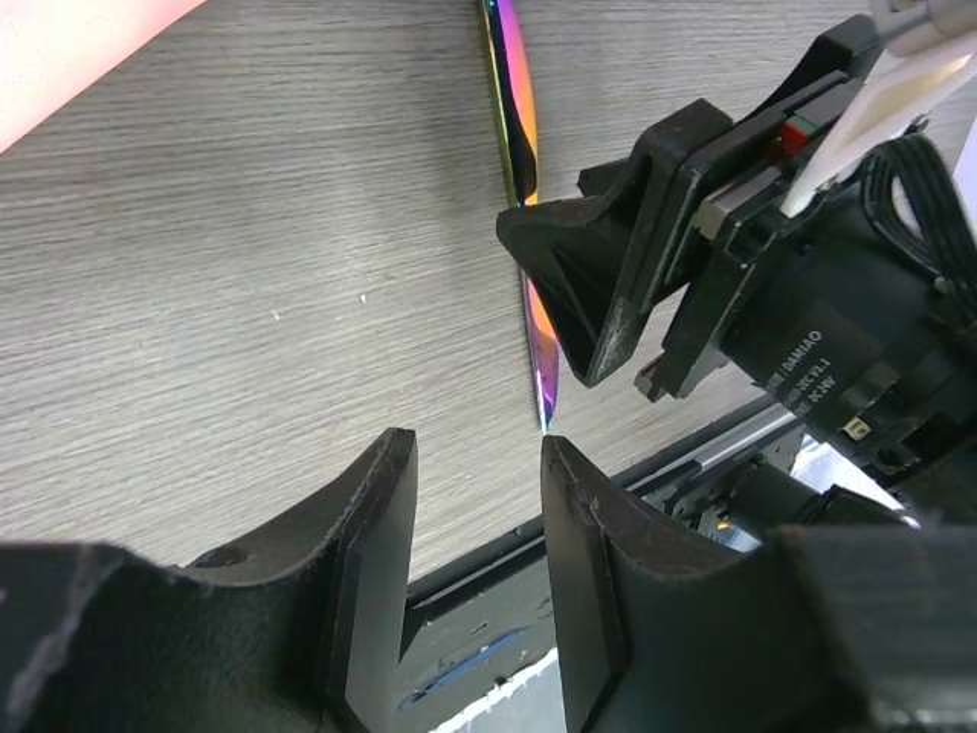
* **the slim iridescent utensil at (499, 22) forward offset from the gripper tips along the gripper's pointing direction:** 15.7 cm
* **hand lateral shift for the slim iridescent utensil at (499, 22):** right by 0.8 cm
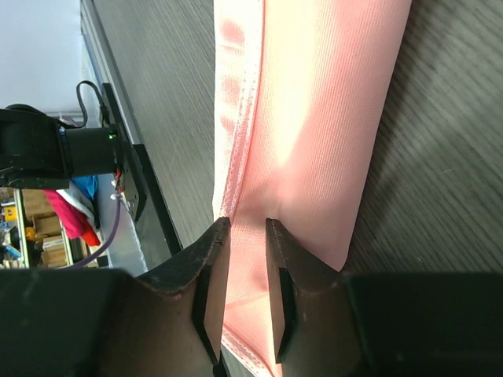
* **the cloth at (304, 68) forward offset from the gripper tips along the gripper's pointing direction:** 2.0 cm
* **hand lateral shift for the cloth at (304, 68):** right by 2.1 cm
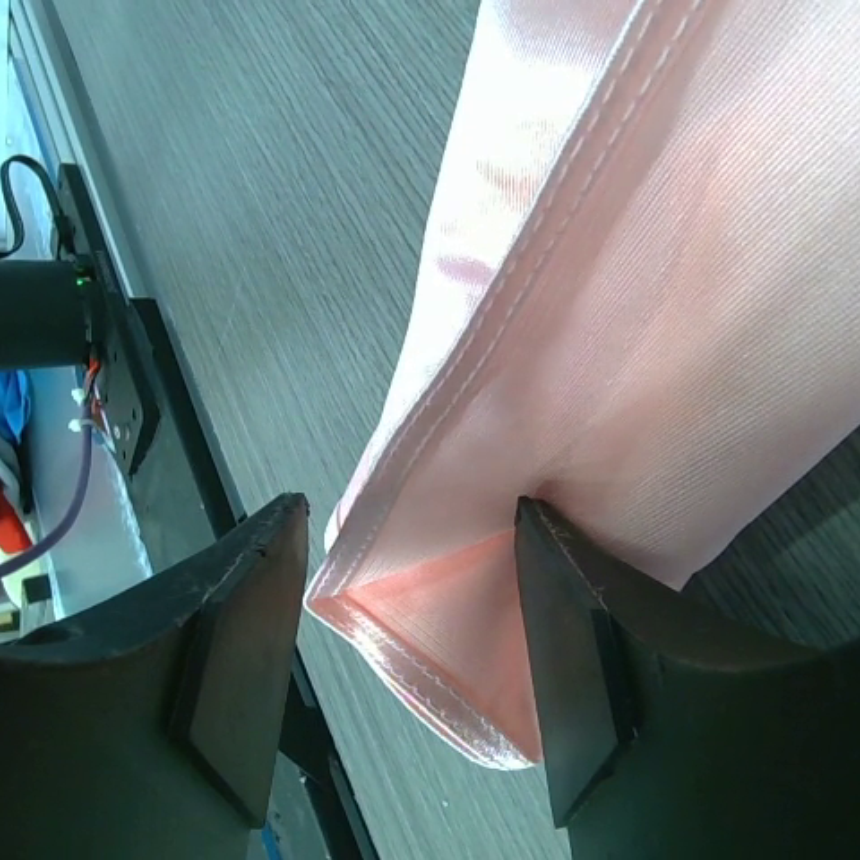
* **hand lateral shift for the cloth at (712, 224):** right by 4.4 cm
